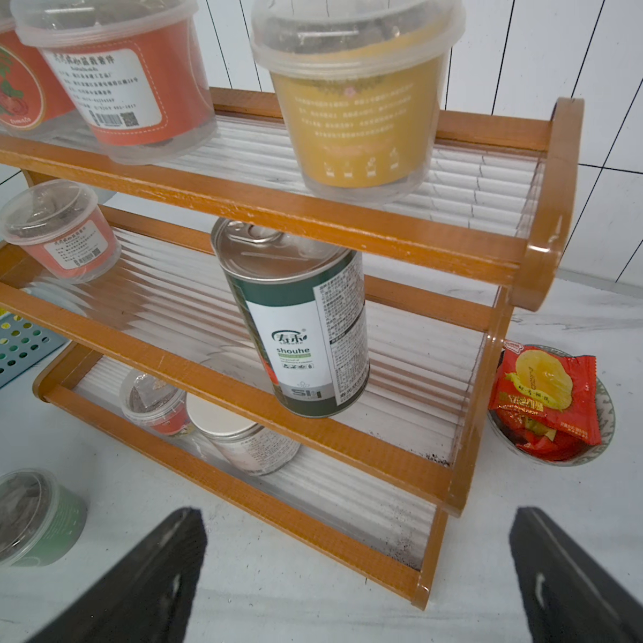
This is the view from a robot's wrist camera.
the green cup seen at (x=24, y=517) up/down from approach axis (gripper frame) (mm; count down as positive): +205
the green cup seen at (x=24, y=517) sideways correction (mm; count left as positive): +302
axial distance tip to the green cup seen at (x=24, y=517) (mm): 151
